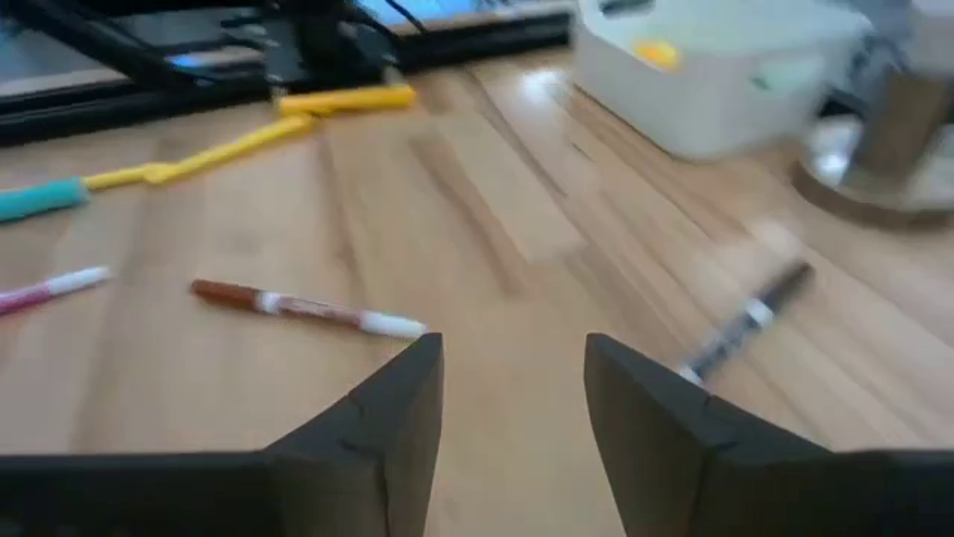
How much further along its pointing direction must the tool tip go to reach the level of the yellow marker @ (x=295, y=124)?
around 33.1cm
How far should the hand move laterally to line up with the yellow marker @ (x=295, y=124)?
16.1cm left
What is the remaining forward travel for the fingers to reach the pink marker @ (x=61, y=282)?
around 15.9cm
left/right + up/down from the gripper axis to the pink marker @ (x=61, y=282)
24.7cm left, then 4.7cm down
